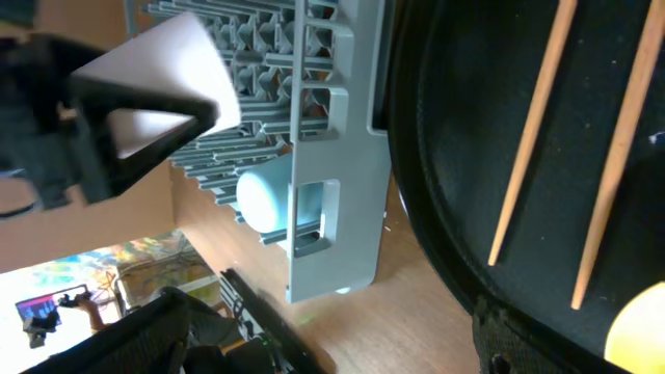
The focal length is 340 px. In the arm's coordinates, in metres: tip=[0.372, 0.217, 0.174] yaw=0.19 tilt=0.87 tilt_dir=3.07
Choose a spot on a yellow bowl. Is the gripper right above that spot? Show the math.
Yellow bowl: at (636, 337)
Going straight down, the gripper lands at: (547, 200)
Offset right in the picture ≈ 0.054 m
Offset up in the picture ≈ -0.047 m
Picture right, in the arm's axes = (cos(yaw), sin(yaw)) = (cos(0.19), sin(0.19)) = (0.982, 0.189)
Picture up, in the arm's axes = (-sin(yaw), cos(yaw)) = (-0.189, 0.982)
Move = offset right × picture right + offset up × picture up = 0.054 × (0.982, 0.189) + (-0.047) × (-0.189, 0.982) = (0.062, -0.036) m
Goal = tip + move = (0.372, 0.217) + (0.062, -0.036) = (0.434, 0.181) m
Length of the move = √(0.062² + (-0.036)²) = 0.072 m
Lined up (within 0.02 m)? 0.072 ≥ 0.02, so no
